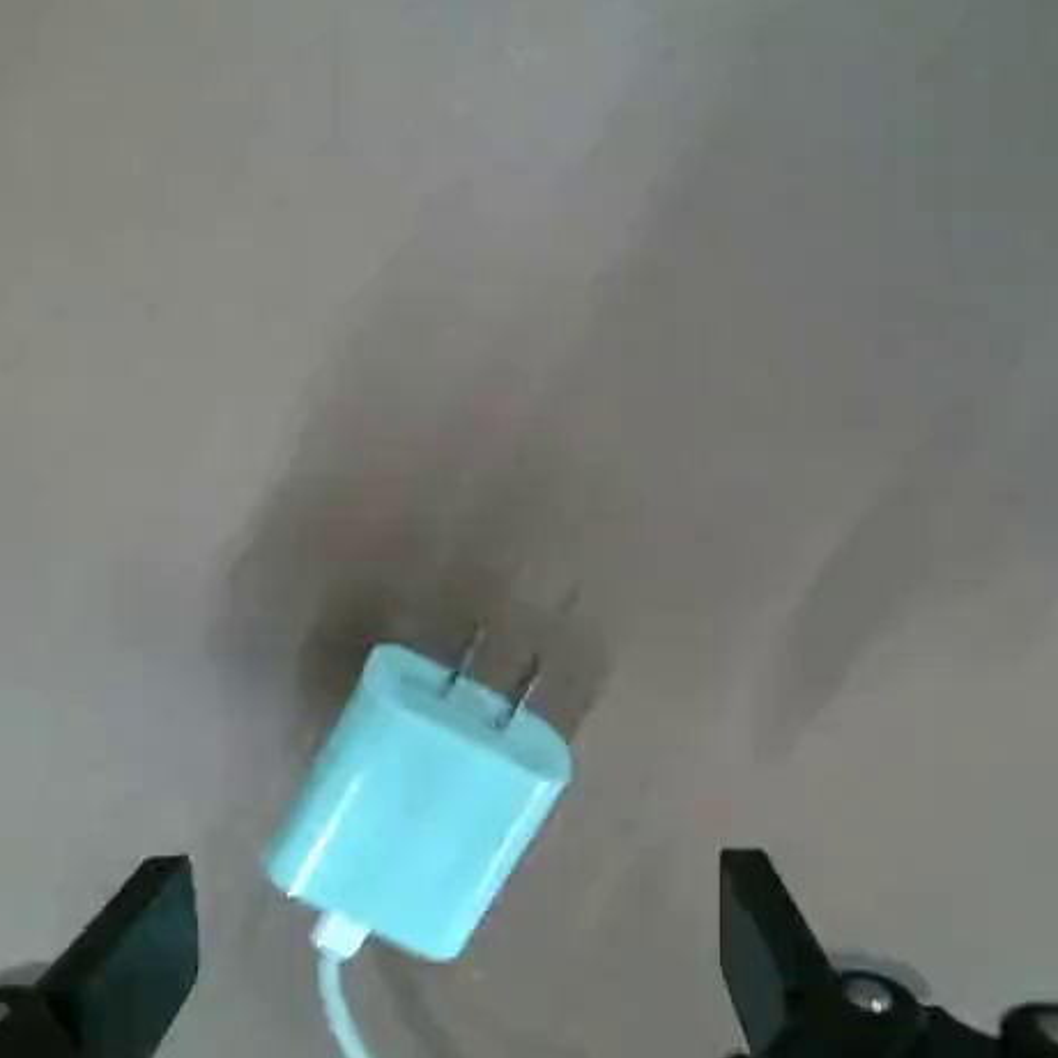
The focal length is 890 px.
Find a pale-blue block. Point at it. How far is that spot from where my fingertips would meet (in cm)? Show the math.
Where the fingertips would meet: at (464, 858), depth ≈ 15.6 cm
Pale-blue block: at (426, 801), depth ≈ 15.8 cm
Forward = object depth - fingertip depth = 15.8 - 15.6 = 0.2 cm
Right of the fingertips ≈ -0.7 cm
Down from the fingertips ≈ -0.9 cm
Distance = sqrt(forward^2 + right^2 + down^2) = sqrt(0.2^2 + (-0.7)^2 + (-0.9)^2) = 1.2 cm
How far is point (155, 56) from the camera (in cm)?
15.1
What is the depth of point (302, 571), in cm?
17.4
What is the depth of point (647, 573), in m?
0.18
